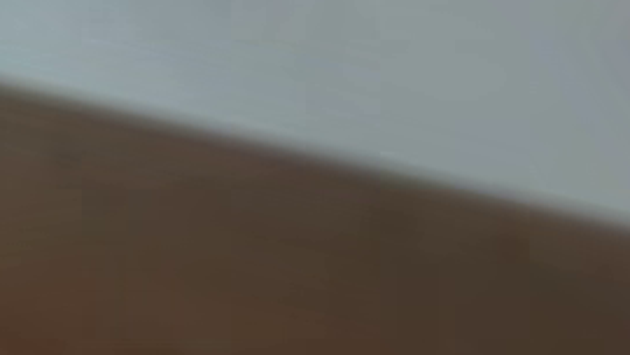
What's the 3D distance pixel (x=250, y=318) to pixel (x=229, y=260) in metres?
0.059 meters.
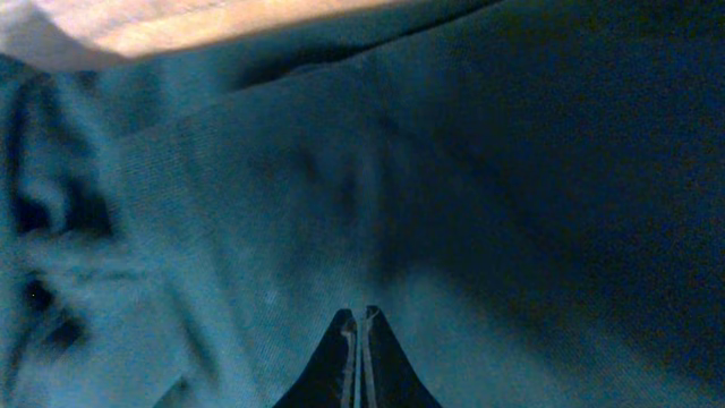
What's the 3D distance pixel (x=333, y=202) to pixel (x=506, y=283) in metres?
0.073 meters.
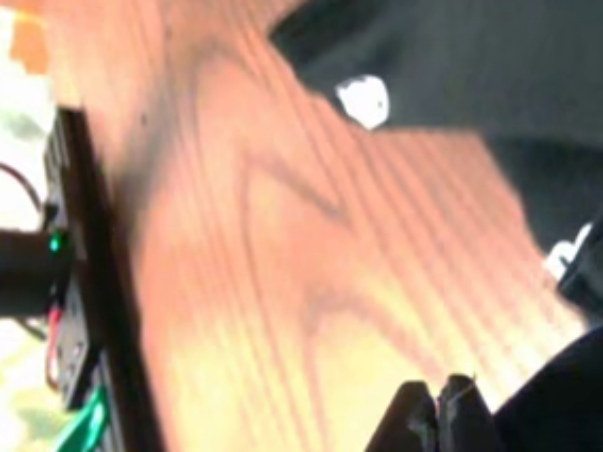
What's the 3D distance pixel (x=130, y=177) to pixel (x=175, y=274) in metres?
0.124 meters.
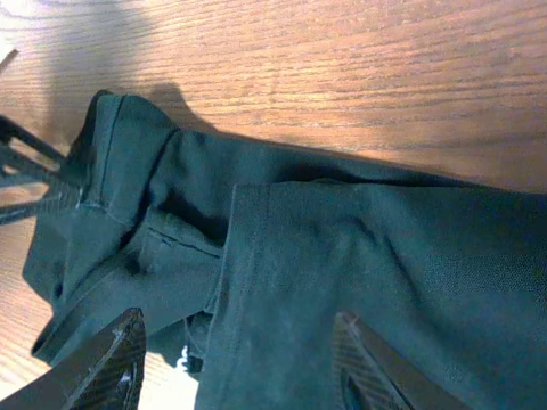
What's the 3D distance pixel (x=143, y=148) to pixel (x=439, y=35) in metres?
0.214 meters.
